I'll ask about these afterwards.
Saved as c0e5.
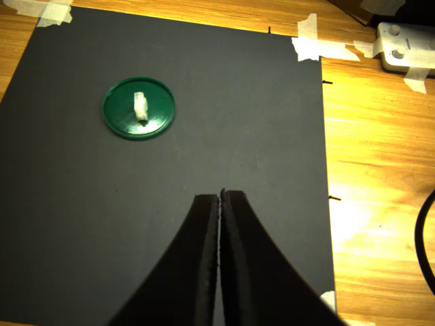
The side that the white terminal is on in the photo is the left.
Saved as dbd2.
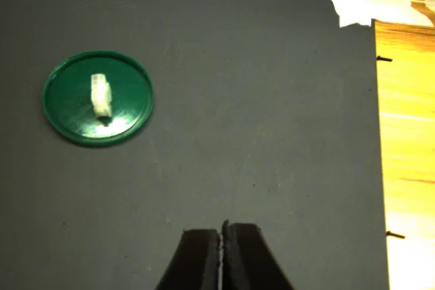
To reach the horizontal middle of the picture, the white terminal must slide right.
